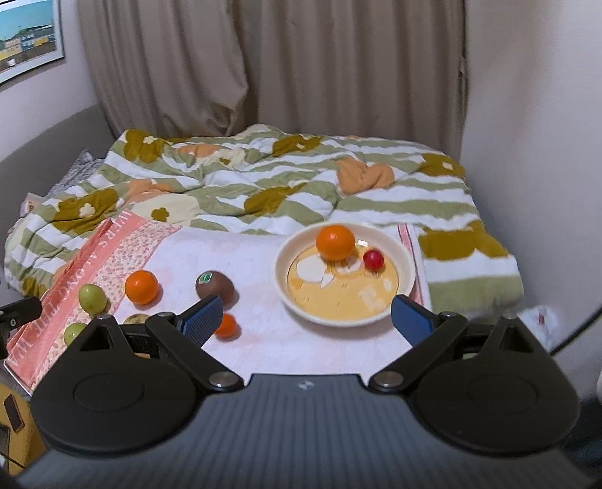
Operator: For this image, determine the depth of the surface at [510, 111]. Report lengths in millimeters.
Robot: 723
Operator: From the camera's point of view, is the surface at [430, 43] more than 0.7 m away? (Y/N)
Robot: Y
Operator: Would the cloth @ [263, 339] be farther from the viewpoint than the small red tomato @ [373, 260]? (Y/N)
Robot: N
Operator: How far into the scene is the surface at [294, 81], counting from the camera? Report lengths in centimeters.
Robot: 131.6
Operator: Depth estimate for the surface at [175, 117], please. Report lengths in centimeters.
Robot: 136.4
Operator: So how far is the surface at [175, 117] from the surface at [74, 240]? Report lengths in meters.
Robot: 0.884
